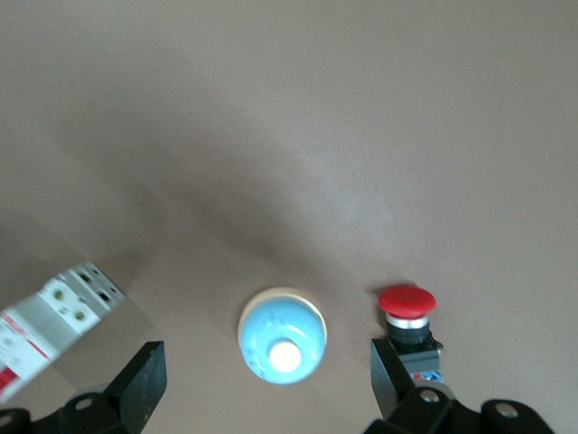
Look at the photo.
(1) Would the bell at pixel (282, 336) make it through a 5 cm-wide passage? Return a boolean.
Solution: False
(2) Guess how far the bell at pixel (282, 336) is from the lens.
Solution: 22.5 cm.
